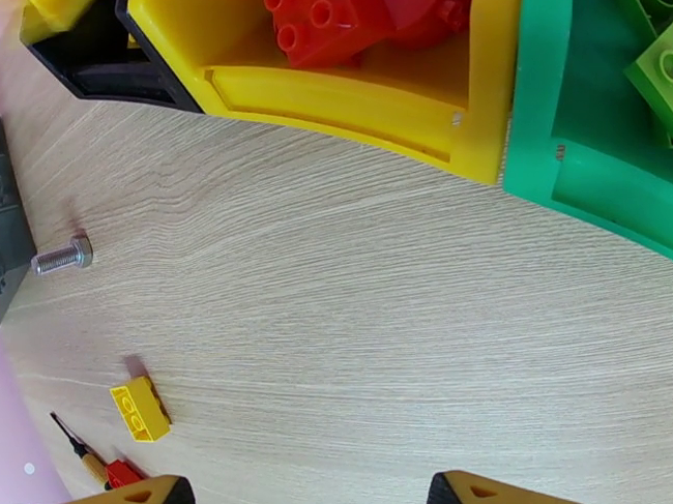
**Question:** A robot computes the horizontal offset from the silver bolt near 77,256 to the red lego near 323,0 in image pixels, with x increasing rightward. Is that offset negative or positive?
**Answer:** positive

**Question:** Facing the camera, which way do I nudge the silver bolt near 77,256 so it gets nearer the red lego near 323,0, my right or left?
**Answer:** left

